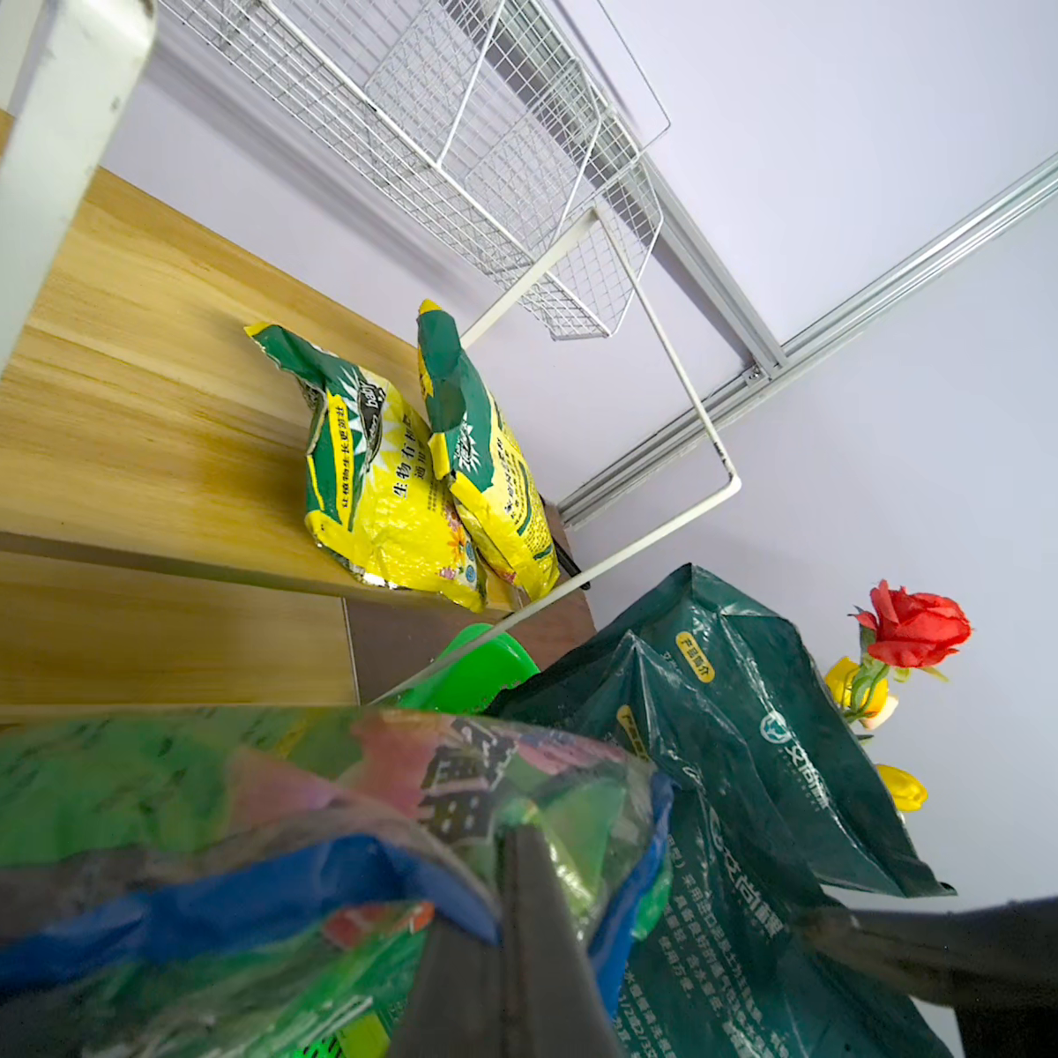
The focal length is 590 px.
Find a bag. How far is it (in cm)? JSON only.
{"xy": [473, 446], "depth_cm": 28.6}
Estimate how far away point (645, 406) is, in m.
0.90
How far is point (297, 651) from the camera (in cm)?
44.8
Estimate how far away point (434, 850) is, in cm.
8.0
